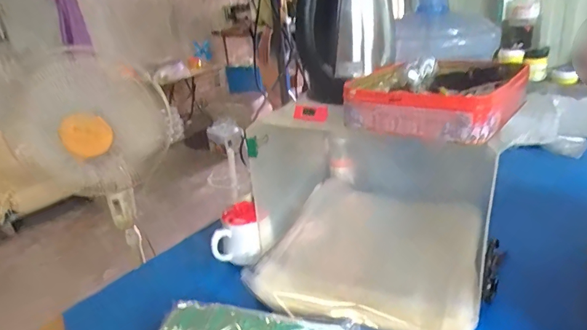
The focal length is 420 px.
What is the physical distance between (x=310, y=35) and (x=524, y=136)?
2.490 feet

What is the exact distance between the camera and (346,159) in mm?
910

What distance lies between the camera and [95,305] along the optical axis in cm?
69.9

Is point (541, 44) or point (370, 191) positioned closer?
point (370, 191)

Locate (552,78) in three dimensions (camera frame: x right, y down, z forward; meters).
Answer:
(0.729, -0.242, 1.172)

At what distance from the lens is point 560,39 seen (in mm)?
1187

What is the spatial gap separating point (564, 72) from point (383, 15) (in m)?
0.78

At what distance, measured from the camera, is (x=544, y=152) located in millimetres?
1067

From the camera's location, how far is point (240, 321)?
1.865 ft

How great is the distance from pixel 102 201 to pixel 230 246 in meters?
2.10

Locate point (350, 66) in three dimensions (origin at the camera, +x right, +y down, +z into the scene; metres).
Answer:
(0.093, -0.162, 0.683)

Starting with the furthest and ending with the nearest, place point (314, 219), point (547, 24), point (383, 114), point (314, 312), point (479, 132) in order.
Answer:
point (547, 24)
point (314, 219)
point (314, 312)
point (383, 114)
point (479, 132)

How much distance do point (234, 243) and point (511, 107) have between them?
0.49 meters

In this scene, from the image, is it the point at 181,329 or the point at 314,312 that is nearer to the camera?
the point at 181,329

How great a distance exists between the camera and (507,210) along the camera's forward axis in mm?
854

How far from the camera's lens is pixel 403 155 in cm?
83.2

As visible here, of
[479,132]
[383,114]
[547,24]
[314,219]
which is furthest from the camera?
[547,24]

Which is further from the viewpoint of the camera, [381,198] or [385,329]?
[381,198]

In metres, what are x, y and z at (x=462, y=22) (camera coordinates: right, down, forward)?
(0.310, -0.262, 0.767)

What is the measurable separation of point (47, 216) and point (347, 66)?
250.4 centimetres

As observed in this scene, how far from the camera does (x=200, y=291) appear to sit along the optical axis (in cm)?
74.6

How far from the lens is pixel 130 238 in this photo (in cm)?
153.9

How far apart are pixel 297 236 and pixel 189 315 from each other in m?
0.27
